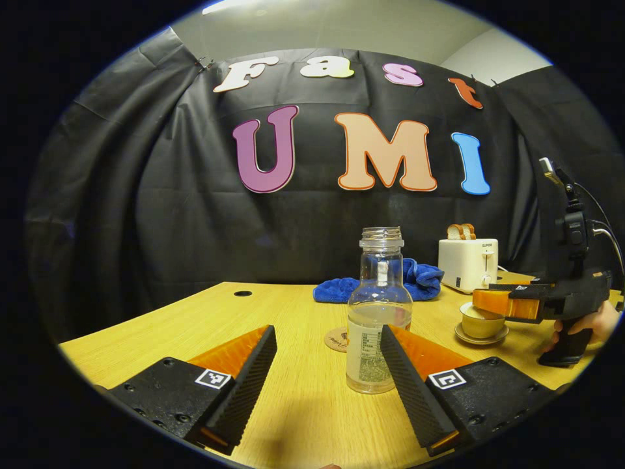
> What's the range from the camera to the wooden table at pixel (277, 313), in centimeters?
42.0 cm
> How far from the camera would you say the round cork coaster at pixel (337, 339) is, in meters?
0.296 m
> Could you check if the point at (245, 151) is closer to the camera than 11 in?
no
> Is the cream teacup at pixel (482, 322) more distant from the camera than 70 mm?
yes
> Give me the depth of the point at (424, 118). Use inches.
23.2 in
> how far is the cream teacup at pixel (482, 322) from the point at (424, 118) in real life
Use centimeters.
77.8 cm
